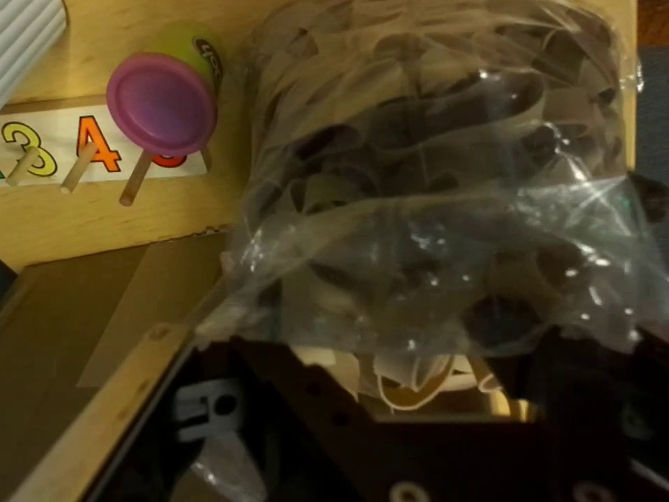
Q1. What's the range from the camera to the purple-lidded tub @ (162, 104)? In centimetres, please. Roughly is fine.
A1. I'd say 23 centimetres.

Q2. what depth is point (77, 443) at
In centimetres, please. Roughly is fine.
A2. Approximately 8 centimetres.

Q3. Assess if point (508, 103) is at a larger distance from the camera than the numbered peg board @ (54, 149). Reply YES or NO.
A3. NO

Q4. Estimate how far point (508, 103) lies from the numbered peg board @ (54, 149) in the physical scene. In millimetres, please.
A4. Close to 275 millimetres.

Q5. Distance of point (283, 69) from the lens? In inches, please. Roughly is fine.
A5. Close to 8 inches.

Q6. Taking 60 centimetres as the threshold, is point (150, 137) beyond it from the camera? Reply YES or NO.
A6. NO

